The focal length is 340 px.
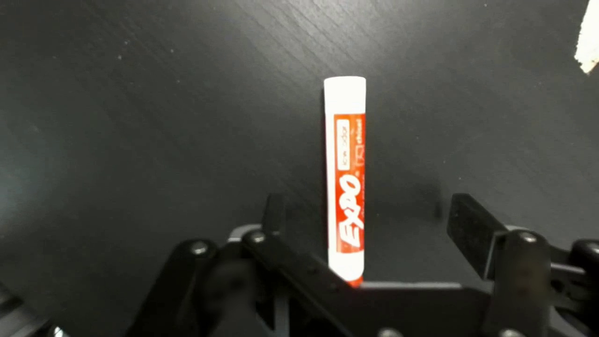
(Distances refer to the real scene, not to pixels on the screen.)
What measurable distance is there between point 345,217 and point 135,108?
0.11m

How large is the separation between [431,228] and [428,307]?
0.10 metres

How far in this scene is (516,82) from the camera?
0.561ft

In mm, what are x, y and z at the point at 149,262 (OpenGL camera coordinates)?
(-78, -48, -176)

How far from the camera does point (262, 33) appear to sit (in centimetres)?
16.3

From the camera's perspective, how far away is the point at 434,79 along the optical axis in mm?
169

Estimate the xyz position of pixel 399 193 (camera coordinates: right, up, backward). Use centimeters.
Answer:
(5.0, -1.3, -17.7)

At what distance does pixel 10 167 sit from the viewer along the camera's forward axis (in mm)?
167

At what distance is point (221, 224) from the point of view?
175 millimetres

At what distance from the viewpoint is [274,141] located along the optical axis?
17.0cm

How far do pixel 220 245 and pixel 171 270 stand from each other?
0.256 feet

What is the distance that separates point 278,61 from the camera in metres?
0.17

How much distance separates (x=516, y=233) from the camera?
121mm

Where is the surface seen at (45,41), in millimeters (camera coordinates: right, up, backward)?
(-120, 60, -160)

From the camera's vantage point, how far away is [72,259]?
17.5 cm

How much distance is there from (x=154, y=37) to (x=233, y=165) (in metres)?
0.07

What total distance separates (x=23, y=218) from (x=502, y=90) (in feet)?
0.81

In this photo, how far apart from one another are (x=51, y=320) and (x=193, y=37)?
0.16 meters

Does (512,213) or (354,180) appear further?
(512,213)
